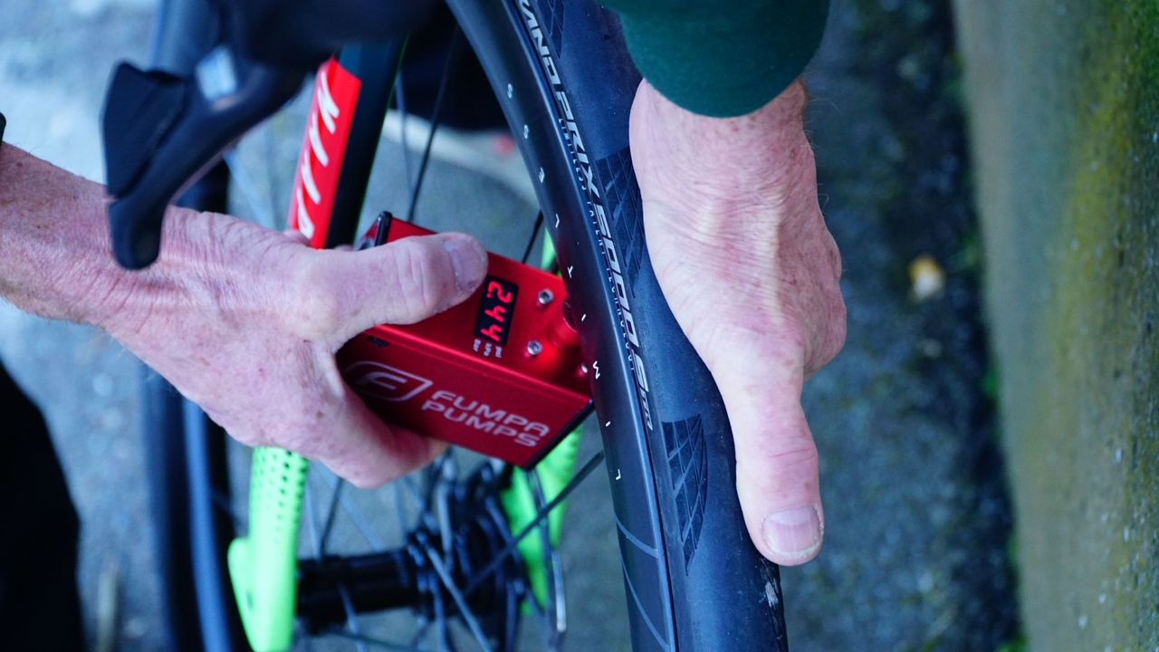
Width across the spoke located at x=435, y=119, please. Measure in mm. Approximately 2 mm
Looking at this photo, what's the depth of the fumpa pump located at x=479, y=362? Measure in mm. Approximately 531 mm
Let me know the depth of the spoke located at x=435, y=119. Measure in mm. Approximately 658 mm
How wide is the fumpa pump located at x=479, y=362, so I know how far to open the claw? Measure in mm. Approximately 65 mm
How far apart, point to point, are the spoke located at x=435, y=119 and the fumpa pump located at x=479, y=362? Measure in mm. Approximately 162 mm
